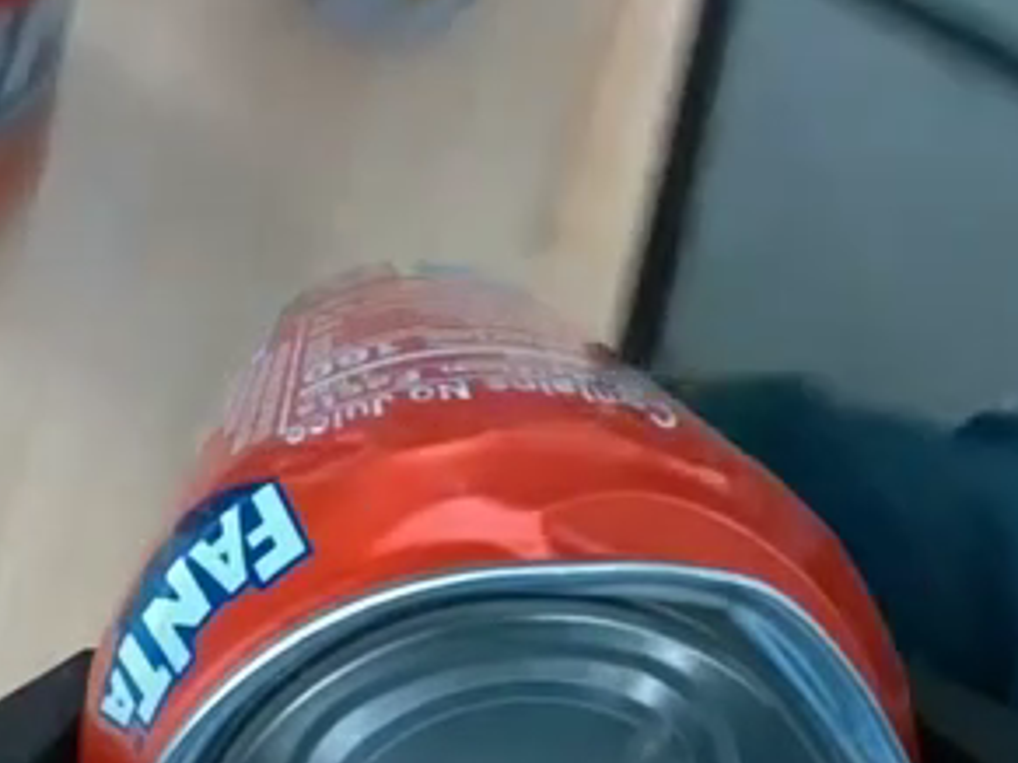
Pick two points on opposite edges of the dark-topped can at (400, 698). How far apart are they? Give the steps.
Actual size ≈ 5.5 cm
Endpoints: (92, 698), (904, 698)
Apparent size = 904 - 92 = 812 px
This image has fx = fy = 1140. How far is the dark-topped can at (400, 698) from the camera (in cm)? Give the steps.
Distance from the camera = focal length · actual size / apparent size = 1140 · 5.5 / 812 = 7.7 cm
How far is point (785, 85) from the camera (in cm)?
154.1
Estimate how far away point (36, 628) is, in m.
0.243
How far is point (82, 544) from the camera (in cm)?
24.7
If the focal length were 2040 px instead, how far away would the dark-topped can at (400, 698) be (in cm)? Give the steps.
Distance from the camera = focal length · actual size / apparent size = 2040 · 5.5 / 812 = 13.8 cm
